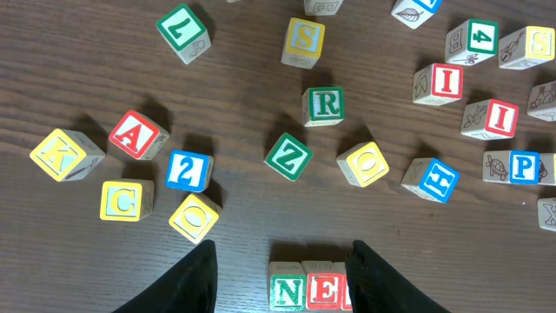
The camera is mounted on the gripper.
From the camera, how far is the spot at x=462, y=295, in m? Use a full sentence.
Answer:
From the lens, the spot at x=462, y=295 is about 0.279 m away.
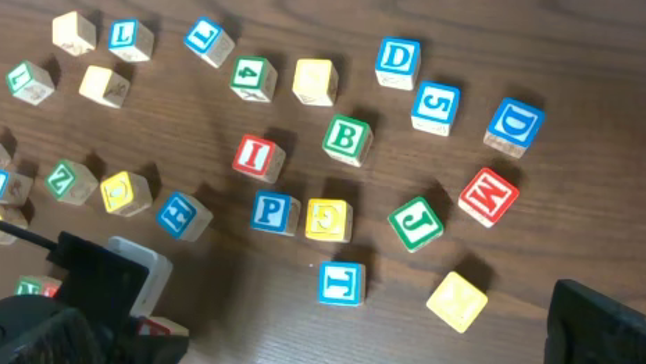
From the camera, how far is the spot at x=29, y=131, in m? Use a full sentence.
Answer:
From the lens, the spot at x=29, y=131 is about 0.477 m away.
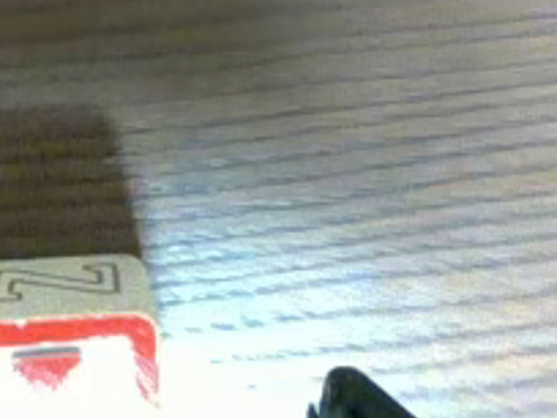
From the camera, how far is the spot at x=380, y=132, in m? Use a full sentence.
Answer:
From the lens, the spot at x=380, y=132 is about 0.152 m away.
